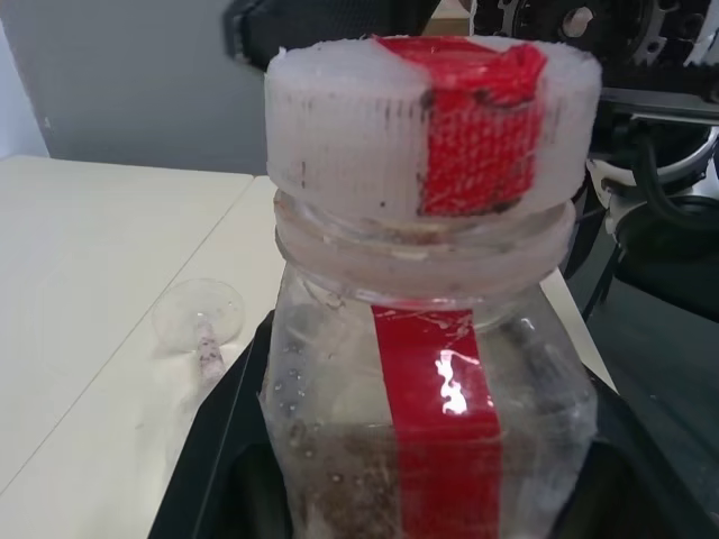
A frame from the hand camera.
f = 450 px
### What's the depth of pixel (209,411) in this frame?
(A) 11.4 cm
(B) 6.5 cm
(B)

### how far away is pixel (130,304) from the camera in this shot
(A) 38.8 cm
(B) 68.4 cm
(A)

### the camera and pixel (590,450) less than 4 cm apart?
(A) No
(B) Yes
(A)

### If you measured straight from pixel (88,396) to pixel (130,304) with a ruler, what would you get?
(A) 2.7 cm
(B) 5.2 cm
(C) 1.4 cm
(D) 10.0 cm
(D)

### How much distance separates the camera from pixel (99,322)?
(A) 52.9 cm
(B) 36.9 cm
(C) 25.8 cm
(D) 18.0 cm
(B)

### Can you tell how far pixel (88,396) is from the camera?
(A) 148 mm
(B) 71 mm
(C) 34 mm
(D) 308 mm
(D)

